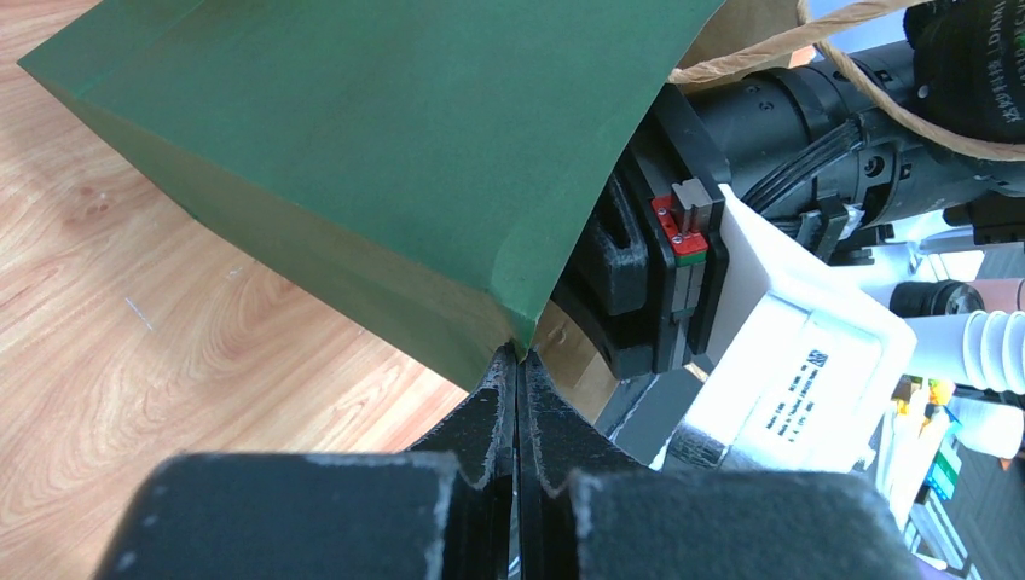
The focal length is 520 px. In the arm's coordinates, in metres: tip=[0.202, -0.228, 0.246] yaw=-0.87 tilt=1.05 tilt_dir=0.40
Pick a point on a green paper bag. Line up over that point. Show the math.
Green paper bag: at (386, 138)
Where the gripper would land: (354, 344)
Error right in the image ≈ -0.038 m (measured parallel to the ground, though from here the point appears right of the landing spot)
Error up in the image ≈ 0.059 m
Image right, in the arm's axes = (cos(yaw), sin(yaw)) = (cos(-0.87), sin(-0.87)) = (0.645, -0.764)
Image up, in the arm's axes = (-sin(yaw), cos(yaw)) = (0.764, 0.645)
Move = error right × image right + error up × image up = -0.038 × (0.645, -0.764) + 0.059 × (0.764, 0.645) = (0.021, 0.067) m
New position = tip + move = (0.202, -0.228) + (0.021, 0.067) = (0.223, -0.161) m
Length of the move = √(0.021² + 0.067²) = 0.070 m
Lined up already (within 0.02 m)? 0.070 ≥ 0.02, so no
